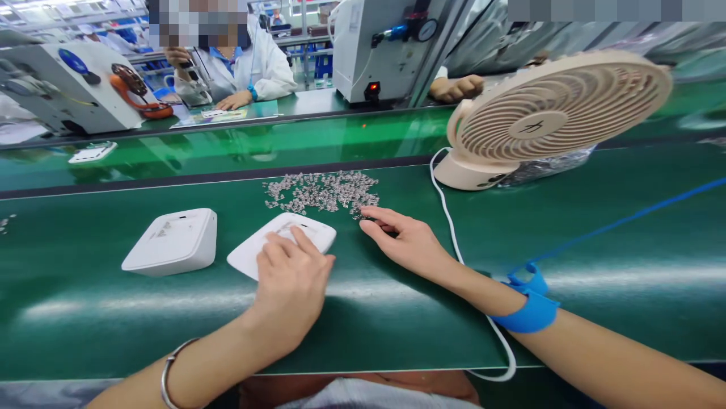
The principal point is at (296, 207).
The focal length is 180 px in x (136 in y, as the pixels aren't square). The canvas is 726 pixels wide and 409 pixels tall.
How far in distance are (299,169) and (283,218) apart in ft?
1.781

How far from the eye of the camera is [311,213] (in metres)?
0.298

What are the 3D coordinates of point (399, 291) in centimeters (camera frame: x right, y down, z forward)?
(11.8, 12.8, 20.8)

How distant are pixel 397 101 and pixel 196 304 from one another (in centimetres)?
81.8

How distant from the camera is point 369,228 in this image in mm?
229

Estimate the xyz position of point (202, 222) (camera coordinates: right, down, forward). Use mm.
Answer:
(-139, 31, 269)

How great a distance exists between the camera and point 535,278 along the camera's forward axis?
0.174 meters

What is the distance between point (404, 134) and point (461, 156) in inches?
19.55

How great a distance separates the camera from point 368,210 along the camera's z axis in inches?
9.87

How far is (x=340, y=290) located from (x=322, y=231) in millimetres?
95

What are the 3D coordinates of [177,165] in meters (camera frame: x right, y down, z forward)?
(-0.550, -0.254, 0.842)

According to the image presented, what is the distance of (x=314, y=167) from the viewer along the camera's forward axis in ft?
2.518

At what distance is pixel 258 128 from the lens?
108.7cm

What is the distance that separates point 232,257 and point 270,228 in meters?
0.069

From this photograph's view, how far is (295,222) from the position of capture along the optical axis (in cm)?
26.3

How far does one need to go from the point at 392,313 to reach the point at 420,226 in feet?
0.415

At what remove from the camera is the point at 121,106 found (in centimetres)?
59.6

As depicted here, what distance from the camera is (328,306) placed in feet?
0.653
